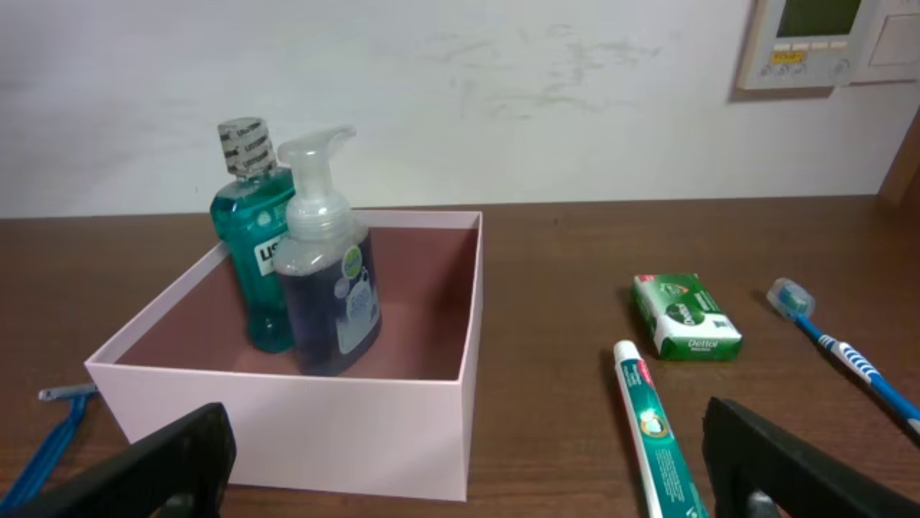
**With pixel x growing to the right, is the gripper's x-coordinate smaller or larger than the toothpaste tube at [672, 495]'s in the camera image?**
smaller

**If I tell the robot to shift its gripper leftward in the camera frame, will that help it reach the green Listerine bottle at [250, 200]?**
yes

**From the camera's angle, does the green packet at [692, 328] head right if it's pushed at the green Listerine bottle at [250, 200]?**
no

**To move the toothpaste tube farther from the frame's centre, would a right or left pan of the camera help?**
left

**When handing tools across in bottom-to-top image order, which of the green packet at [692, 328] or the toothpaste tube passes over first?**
the toothpaste tube

